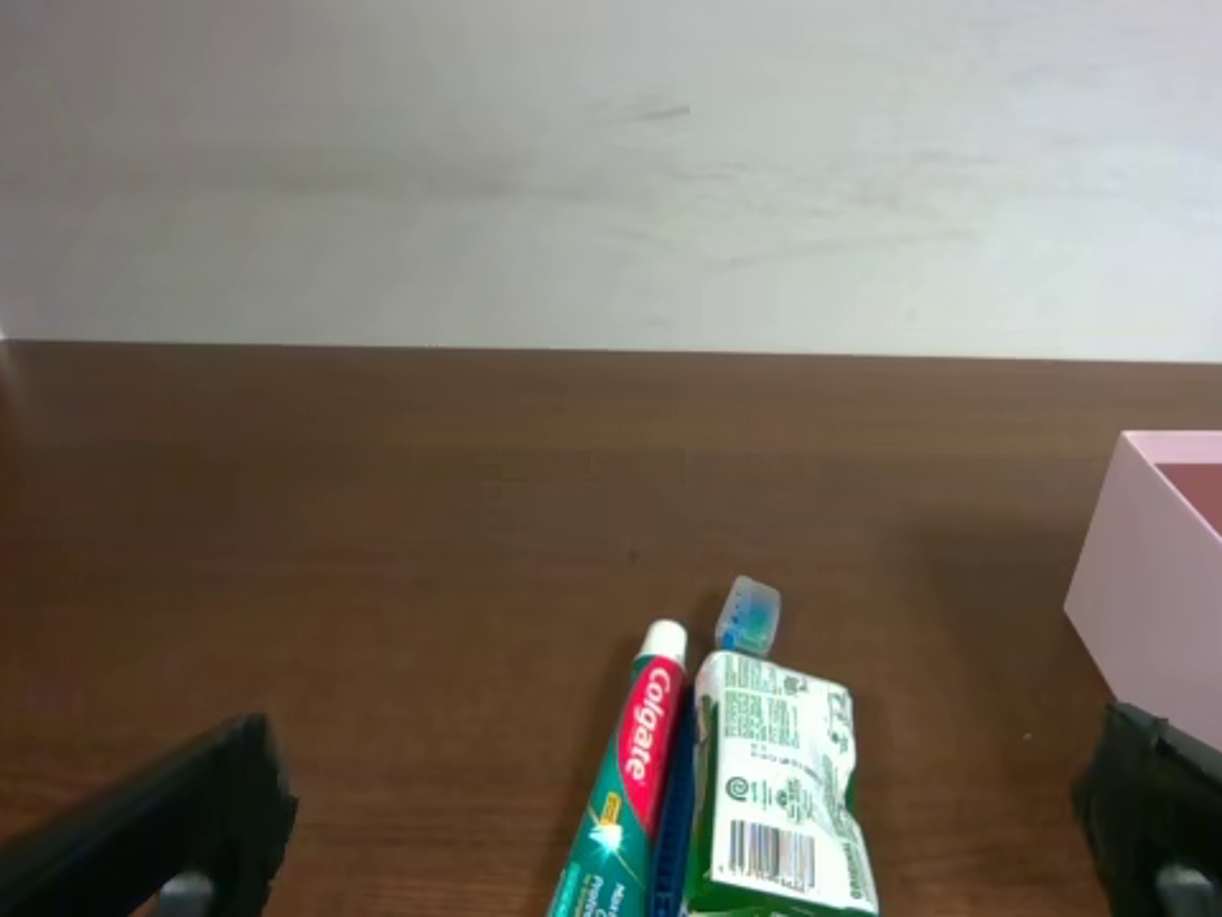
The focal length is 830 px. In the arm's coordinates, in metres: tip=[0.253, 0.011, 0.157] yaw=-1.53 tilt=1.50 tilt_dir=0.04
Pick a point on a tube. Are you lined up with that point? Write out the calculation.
Tube: at (627, 780)
Spot straight below the gripper: below the picture
Gap right in the picture ≈ -0.019 m
Gap up in the picture ≈ 0.115 m
Picture right, in the arm's axes = (cos(yaw), sin(yaw)) = (cos(-1.53), sin(-1.53)) = (0.041, -0.999)
Picture up, in the arm's axes = (-sin(yaw), cos(yaw)) = (0.999, 0.041)
Move = gap right × picture right + gap up × picture up = -0.019 × (0.041, -0.999) + 0.115 × (0.999, 0.041) = (0.114, 0.024) m
Target = tip + move = (0.253, 0.011) + (0.114, 0.024) = (0.367, 0.035) m
Distance to move = √(0.114² + 0.024²) = 0.116 m
Lined up (within 0.02 m)? 0.116 ≥ 0.02, so no
